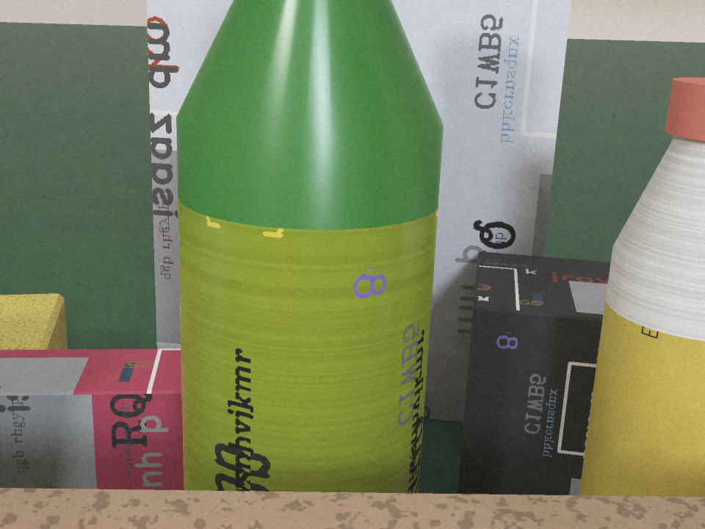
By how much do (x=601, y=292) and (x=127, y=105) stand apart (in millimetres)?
1114

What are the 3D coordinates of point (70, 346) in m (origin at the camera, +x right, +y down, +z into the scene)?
(-0.135, 0.039, 0.407)

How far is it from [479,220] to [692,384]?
0.127 meters

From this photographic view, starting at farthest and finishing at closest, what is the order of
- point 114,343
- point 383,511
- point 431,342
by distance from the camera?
point 114,343 > point 431,342 > point 383,511

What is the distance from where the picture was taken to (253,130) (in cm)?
17.8

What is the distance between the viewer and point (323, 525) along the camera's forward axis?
0.494 ft

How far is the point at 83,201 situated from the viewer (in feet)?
2.255

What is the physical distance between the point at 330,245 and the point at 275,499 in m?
0.055

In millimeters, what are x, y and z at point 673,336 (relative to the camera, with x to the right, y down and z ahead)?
(79, 18, 209)

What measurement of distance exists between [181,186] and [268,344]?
43 mm

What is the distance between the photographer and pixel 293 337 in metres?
0.190

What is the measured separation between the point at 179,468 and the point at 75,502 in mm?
121

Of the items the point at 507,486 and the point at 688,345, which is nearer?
the point at 688,345

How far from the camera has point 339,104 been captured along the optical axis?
17.9 centimetres

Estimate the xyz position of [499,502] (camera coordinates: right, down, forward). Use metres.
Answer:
(0.027, 0.044, 0.158)

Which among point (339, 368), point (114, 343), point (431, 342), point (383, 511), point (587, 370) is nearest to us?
point (383, 511)

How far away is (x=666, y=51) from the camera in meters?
3.974

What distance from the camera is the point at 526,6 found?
29.8cm

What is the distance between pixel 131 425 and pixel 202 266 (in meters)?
0.093

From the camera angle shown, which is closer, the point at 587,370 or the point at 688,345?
the point at 688,345

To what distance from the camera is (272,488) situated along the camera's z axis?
0.661ft

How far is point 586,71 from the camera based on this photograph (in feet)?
7.885
